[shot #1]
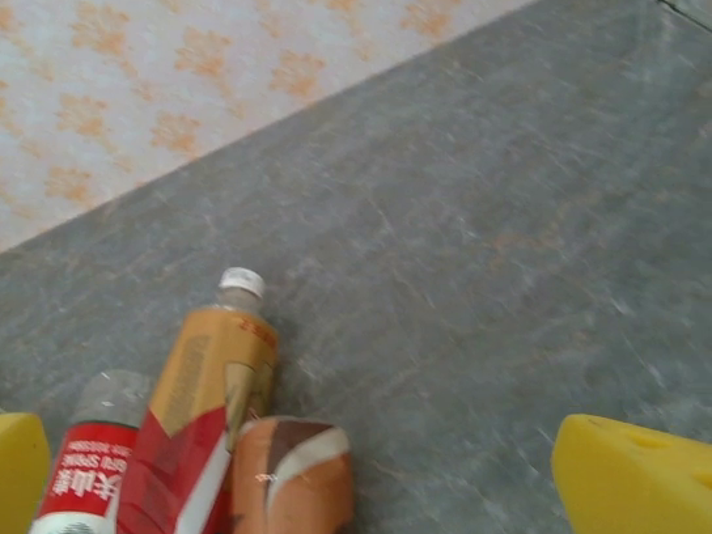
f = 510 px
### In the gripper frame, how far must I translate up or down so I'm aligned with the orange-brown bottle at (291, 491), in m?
Around 0.129 m down, I think.

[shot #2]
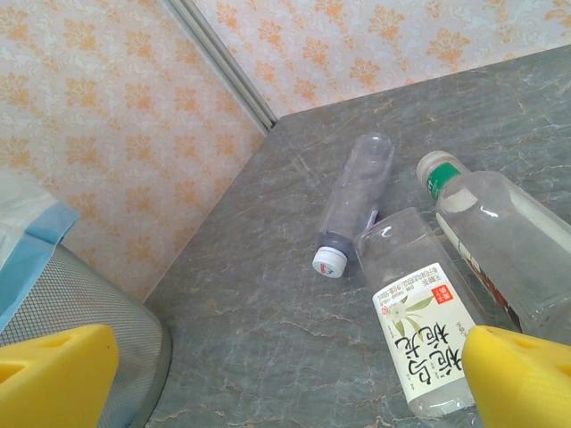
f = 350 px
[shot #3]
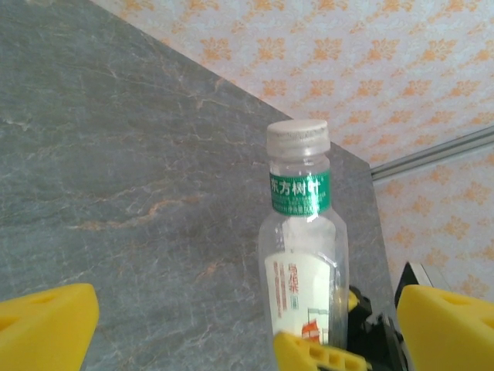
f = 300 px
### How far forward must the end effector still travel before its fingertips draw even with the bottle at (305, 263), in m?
0.085 m in the pointing direction.

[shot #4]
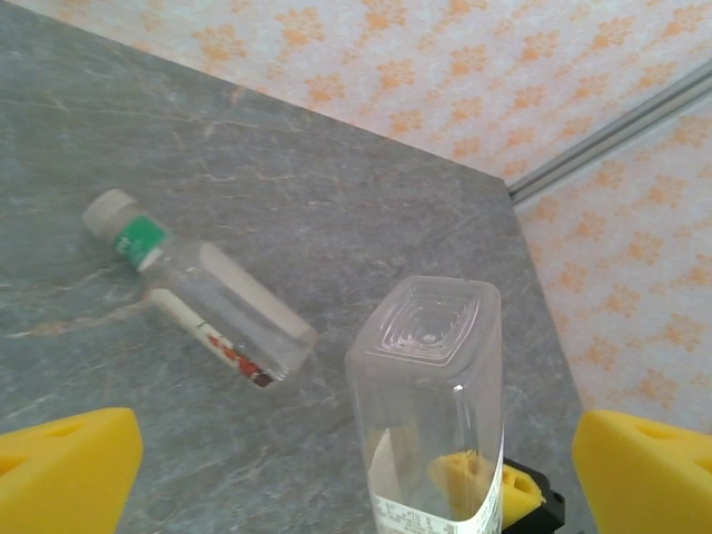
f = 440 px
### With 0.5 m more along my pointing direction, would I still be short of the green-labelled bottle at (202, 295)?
no

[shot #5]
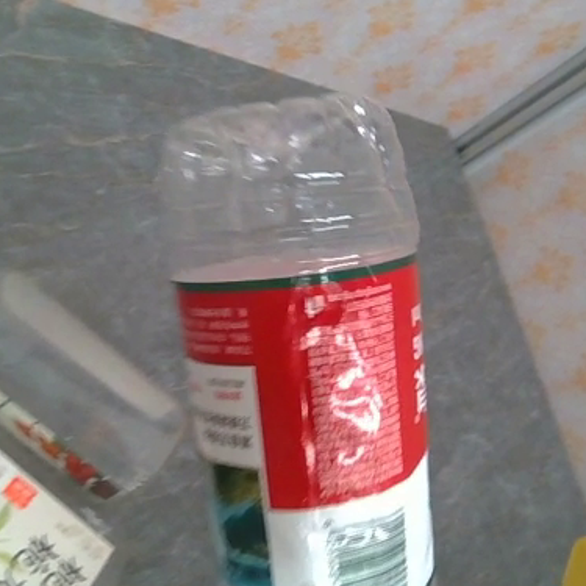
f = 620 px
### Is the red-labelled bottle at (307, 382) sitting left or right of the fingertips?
right

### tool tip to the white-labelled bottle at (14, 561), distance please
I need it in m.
0.218 m from the fingertips.

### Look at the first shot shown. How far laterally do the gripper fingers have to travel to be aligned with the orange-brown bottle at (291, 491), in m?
0.004 m to the left, roughly.

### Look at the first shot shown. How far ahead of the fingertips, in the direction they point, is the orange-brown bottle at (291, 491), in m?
Estimated 0.091 m.

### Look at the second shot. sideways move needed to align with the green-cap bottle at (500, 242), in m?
That's 0.140 m to the right.

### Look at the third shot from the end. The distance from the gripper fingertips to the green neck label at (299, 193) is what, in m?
Around 0.108 m, I'd say.

